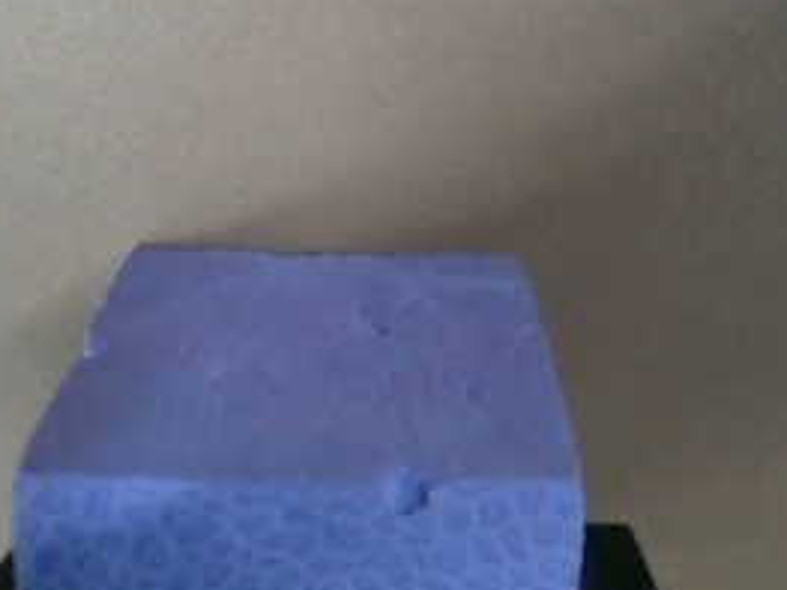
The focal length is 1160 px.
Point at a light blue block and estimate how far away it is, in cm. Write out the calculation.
Pixel: (297, 486)
Edge pixels: (19, 562), (579, 558)
Span in the image = sqrt((579 - 19)^2 + (562 - 558)^2) = 560 px
True span: about 5.8 cm
Distance from the camera = focal length * true span / span in the image = 1160 * 5.8 / 560 = 12.0 cm
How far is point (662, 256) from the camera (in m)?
0.17
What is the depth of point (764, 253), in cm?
17.0
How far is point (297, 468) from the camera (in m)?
0.12
